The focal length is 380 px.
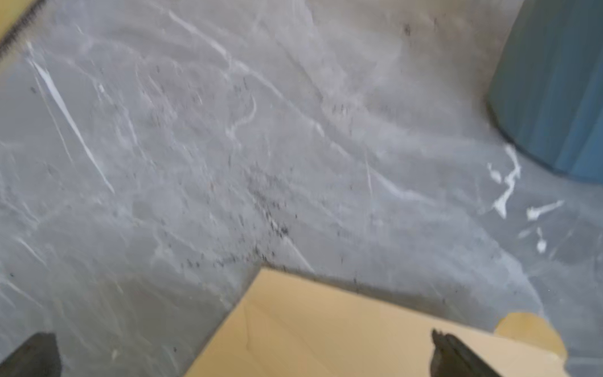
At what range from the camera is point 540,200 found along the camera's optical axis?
0.870ft

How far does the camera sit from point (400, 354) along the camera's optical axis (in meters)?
0.198

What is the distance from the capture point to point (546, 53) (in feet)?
0.775

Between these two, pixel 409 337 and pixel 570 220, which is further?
pixel 570 220

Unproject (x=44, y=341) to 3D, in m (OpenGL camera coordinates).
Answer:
(-0.062, -0.034, -0.086)

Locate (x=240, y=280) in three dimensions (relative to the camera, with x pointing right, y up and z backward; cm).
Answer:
(-3.3, -4.3, -20.0)

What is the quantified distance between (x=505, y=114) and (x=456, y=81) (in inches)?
2.12

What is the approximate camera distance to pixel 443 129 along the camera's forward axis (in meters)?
0.287

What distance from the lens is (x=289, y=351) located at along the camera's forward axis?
0.187 metres

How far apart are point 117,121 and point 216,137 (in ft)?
0.224

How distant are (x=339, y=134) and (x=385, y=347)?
126 millimetres

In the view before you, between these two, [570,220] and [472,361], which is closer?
[472,361]

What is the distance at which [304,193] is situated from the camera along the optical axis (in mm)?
236

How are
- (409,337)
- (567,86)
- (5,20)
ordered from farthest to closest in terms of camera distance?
(5,20) > (567,86) > (409,337)

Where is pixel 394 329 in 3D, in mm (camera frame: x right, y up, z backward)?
(42, -62, -204)

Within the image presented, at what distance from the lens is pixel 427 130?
0.284m

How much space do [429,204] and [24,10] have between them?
402mm

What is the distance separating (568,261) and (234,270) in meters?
0.184

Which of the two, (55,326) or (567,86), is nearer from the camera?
(55,326)

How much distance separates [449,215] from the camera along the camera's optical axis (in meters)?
0.246

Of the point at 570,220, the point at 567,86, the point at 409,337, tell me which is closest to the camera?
the point at 409,337

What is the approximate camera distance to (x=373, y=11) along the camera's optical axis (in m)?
0.360
